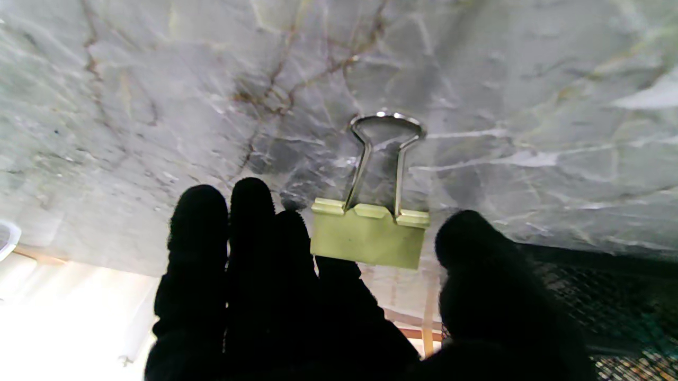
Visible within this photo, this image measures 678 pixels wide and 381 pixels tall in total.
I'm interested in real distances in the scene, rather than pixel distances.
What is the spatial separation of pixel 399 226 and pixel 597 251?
9.7 cm

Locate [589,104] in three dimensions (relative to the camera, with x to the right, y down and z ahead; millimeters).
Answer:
(62, -21, 69)

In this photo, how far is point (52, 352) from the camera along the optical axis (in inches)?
14.40

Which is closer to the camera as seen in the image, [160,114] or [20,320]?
[160,114]

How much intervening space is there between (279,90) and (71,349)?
1.608ft

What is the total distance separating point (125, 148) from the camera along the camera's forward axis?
12.6 cm

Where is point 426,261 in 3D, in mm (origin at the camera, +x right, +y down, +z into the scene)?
(58, 43, 178)

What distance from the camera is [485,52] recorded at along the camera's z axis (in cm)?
6.3

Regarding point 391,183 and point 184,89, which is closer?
point 184,89

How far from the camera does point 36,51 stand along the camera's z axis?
0.09 metres

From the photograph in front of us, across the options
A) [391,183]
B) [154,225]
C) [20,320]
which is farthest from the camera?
[20,320]

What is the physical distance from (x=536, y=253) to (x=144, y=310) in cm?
46.9

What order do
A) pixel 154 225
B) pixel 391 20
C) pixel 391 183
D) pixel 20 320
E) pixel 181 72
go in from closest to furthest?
pixel 391 20, pixel 181 72, pixel 391 183, pixel 154 225, pixel 20 320

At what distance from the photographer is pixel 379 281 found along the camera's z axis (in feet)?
0.77

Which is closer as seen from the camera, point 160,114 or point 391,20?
point 391,20

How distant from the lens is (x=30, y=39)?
82mm

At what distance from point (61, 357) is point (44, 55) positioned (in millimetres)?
455

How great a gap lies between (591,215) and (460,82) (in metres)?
0.08

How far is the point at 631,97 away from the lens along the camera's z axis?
65mm

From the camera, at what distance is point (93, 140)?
12.5cm

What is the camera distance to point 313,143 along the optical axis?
10.0 cm

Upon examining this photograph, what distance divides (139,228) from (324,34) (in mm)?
233

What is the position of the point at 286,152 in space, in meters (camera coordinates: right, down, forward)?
(-0.017, -0.015, 0.107)
